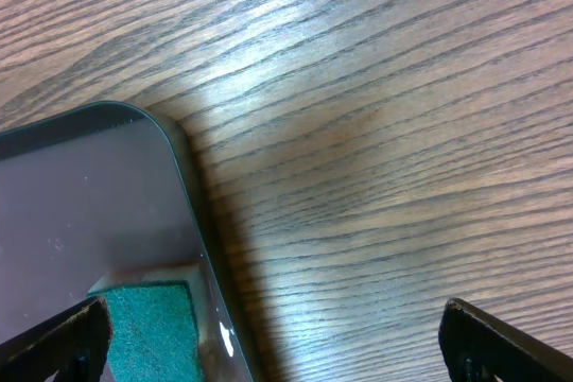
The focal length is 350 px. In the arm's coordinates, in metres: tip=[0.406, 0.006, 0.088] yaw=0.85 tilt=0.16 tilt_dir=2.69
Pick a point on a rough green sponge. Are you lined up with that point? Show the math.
Rough green sponge: at (153, 354)
Where the gripper would land: (282, 206)
Offset right in the image ≈ -0.065 m
Offset up in the image ≈ -0.072 m
Image right, in the arm's axes = (cos(yaw), sin(yaw)) = (cos(0.85), sin(0.85)) = (0.660, 0.751)
Image up, in the arm's axes = (-sin(yaw), cos(yaw)) = (-0.751, 0.660)
Move = offset right * image right + offset up * image up = -0.065 * (0.660, 0.751) + (-0.072) * (-0.751, 0.660) = (0.011, -0.096) m
Target = tip + move = (0.406, 0.006) + (0.011, -0.096) = (0.417, -0.090) m
Distance to move = sqrt(0.011^2 + (-0.096)^2) = 0.097 m
Lined up (within 0.02 m)? 0.097 >= 0.02, so no
